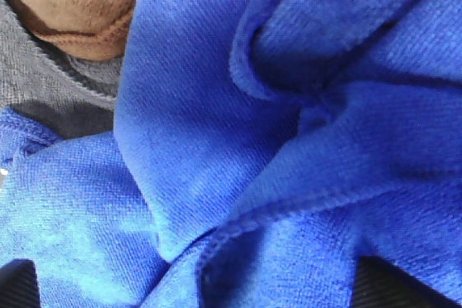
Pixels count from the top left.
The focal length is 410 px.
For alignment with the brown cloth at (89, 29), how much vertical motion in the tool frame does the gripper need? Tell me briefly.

Looks like 3 in up.

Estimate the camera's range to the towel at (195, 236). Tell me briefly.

6 in, roughly.

